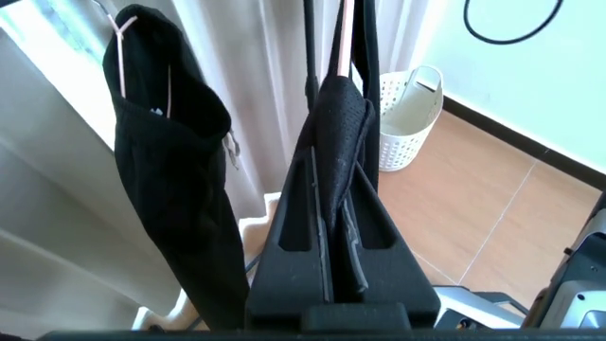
- Estimate the camera's range to the surface at (528,85). (in cm) Answer in a sentence.
- The surface at (528,85) has a depth from the camera of 127.5 centimetres.
- Using depth, how far is the surface at (54,75) from the surface at (528,85) in cm? Answer in a sentence.
- Measured point to point, the surface at (54,75) and the surface at (528,85) are 158.0 centimetres apart.
- Tell me how far it is between the surface at (483,228) and the surface at (238,23). (in cm) Answer in a sentence.
- The distance from the surface at (483,228) to the surface at (238,23) is 126.0 centimetres.
